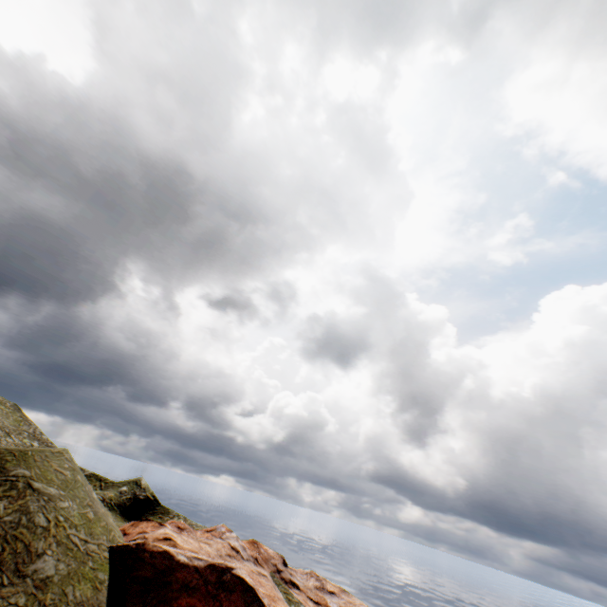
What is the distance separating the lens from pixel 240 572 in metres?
23.1

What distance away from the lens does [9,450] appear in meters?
23.2

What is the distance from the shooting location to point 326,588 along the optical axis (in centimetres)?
3991

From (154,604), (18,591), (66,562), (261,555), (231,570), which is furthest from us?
(261,555)

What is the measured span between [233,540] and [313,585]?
585 inches

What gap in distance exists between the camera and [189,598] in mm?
21422

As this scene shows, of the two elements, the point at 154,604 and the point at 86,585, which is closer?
the point at 86,585

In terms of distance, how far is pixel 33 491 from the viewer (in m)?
20.9

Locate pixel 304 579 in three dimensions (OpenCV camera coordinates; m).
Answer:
(0.18, 35.70, 39.19)

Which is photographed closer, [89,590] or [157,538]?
[89,590]

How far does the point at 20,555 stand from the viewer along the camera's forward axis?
17641 mm

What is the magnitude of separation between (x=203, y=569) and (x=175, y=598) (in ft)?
7.40

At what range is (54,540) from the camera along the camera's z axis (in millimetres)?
19500

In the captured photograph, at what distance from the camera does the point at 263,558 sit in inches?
1441

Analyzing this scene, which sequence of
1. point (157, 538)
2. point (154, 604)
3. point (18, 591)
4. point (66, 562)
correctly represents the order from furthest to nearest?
point (157, 538)
point (154, 604)
point (66, 562)
point (18, 591)

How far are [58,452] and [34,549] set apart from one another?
9.25 metres

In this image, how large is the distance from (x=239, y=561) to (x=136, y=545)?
1259 centimetres

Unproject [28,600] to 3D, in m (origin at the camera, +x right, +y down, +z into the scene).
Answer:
(-14.73, 15.95, 16.28)

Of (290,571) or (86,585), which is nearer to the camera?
(86,585)

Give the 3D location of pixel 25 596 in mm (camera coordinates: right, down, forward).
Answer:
(-15005, 15771, 16359)

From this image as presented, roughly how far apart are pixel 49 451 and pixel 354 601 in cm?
4219

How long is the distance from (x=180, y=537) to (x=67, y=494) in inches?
423

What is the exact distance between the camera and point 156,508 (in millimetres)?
40469
